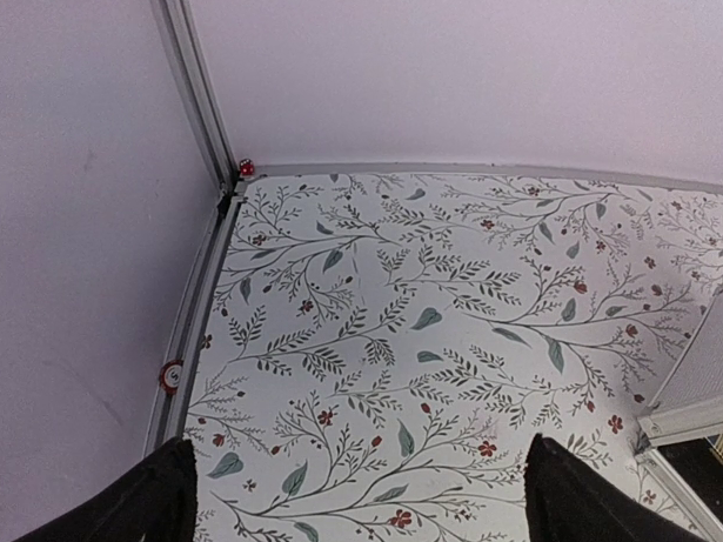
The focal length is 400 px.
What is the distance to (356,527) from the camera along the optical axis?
269 millimetres

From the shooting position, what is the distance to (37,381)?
21.8cm

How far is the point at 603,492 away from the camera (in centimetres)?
6.3

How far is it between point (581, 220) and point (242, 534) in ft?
1.595

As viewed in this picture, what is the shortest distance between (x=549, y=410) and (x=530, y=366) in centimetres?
4.6

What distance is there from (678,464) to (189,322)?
0.507 metres

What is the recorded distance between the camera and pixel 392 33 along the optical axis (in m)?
0.384

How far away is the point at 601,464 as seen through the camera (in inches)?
10.94

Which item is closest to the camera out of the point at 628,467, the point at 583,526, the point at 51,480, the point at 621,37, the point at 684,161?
the point at 583,526

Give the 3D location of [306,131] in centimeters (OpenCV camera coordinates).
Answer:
(-7.2, -18.2, 49.6)

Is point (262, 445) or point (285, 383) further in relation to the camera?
point (285, 383)

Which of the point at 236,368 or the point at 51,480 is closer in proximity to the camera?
the point at 51,480

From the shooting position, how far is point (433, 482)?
287 millimetres

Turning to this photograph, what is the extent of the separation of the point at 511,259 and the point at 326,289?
0.655 feet

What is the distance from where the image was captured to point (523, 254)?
1.356ft

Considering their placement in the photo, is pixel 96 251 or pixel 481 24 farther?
pixel 481 24

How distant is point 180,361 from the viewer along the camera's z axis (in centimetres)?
40.2

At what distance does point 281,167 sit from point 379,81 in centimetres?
17.9

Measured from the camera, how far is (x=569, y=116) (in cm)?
44.7

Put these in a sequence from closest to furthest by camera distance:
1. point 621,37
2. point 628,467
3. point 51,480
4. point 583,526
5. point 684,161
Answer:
point 583,526
point 51,480
point 628,467
point 621,37
point 684,161

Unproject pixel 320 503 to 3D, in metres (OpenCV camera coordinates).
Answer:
(-0.032, 0.185, 0.281)

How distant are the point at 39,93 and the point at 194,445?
1.023 ft

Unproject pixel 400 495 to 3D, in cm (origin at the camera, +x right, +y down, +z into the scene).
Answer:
(3.1, 17.7, 28.2)
